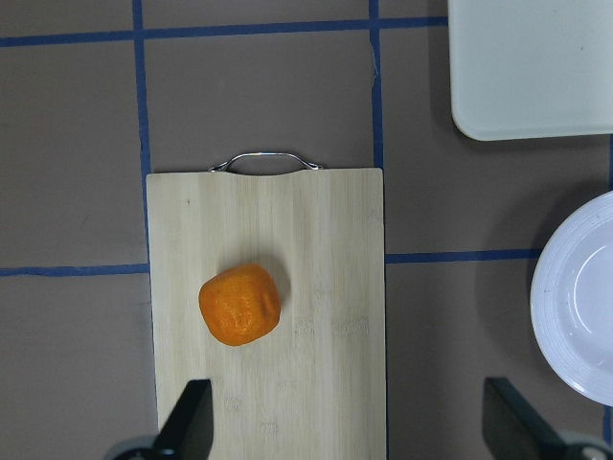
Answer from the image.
How far into the scene is the spot at pixel (555, 440), counting from the camera? Use a full sentence. The camera depth at the spot at pixel (555, 440) is 4.4 inches.
Measure the spot at pixel (400, 114) to the orange @ (239, 304), straight line. Use a full sentence. The real-world distance between the spot at pixel (400, 114) and the orange @ (239, 304) is approximately 9.6 inches.
What's the as-the-crow-flies distance from the spot at pixel (439, 235) to the spot at pixel (266, 66)? Use a full sentence. distance from the spot at pixel (439, 235) to the spot at pixel (266, 66) is roughly 9.6 inches
which of the spot at pixel (439, 235) and the orange @ (239, 304) does the camera see from farther away
Use a full sentence. Between the spot at pixel (439, 235) and the orange @ (239, 304), the one lying at greater depth is the spot at pixel (439, 235).
Give me the range from the camera to the spot at pixel (305, 42). Use a full sentence. Looking through the camera, the spot at pixel (305, 42) is about 17.4 inches away.
What distance is the spot at pixel (400, 114) from the camera at? Use a full sentence. From where the picture was taken, the spot at pixel (400, 114) is about 17.5 inches away.
Calculate the distance from the spot at pixel (555, 440) to the spot at pixel (133, 53). Use a full sentence. The direct distance between the spot at pixel (555, 440) and the spot at pixel (133, 53) works out to 18.6 inches.
